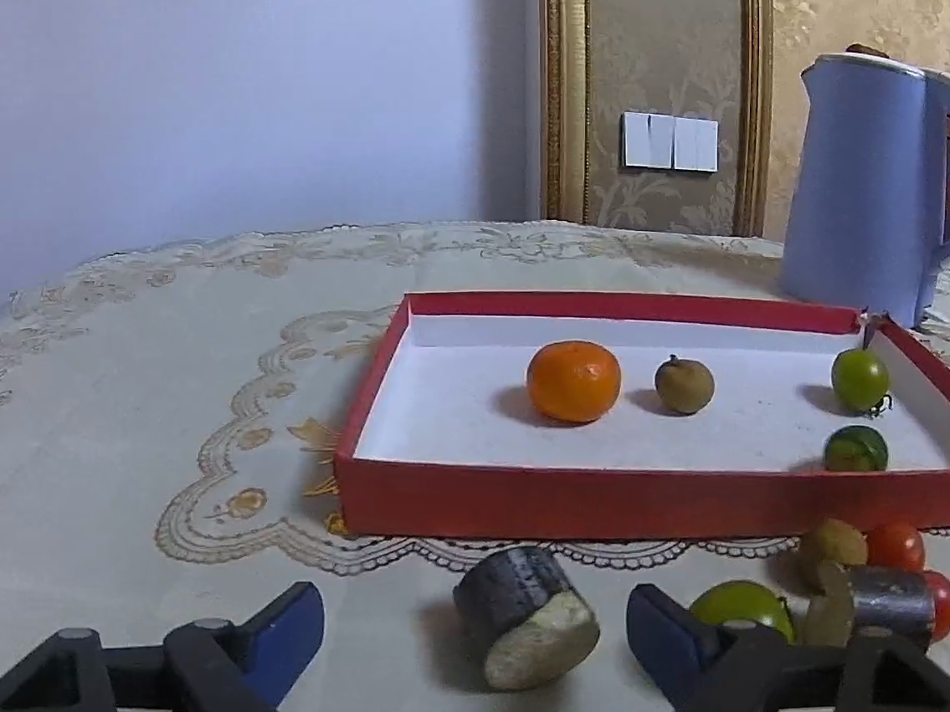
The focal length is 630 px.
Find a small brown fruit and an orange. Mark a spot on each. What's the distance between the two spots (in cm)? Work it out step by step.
Small brown fruit: pixel (685, 386), depth ~ 29.3 cm
Orange: pixel (572, 381), depth ~ 28.3 cm
Difference in the image plane ~ 5.8 cm
Depth difference = 29.3 - 28.3 = 1.0 cm
Total distance = sqrt(difference in the image plane**2 + depth difference**2) = sqrt(5.8**2 + 1.0**2) = 5.9 cm
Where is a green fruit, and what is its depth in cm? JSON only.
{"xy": [860, 379], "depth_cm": 29.5}
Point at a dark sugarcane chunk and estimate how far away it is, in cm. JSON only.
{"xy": [526, 626], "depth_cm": 15.6}
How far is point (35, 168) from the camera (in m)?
0.79
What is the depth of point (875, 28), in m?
0.85
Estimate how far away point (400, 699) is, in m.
0.17
